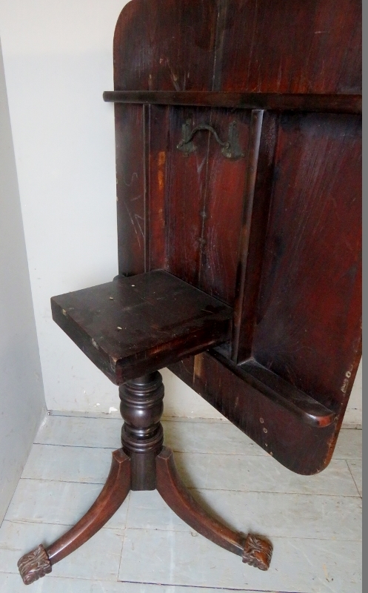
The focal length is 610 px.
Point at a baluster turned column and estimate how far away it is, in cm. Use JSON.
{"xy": [143, 427], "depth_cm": 164.3}
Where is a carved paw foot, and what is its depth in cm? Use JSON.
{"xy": [34, 565], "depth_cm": 162.2}
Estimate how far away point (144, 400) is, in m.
1.593
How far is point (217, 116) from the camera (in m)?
1.313
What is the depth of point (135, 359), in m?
1.251
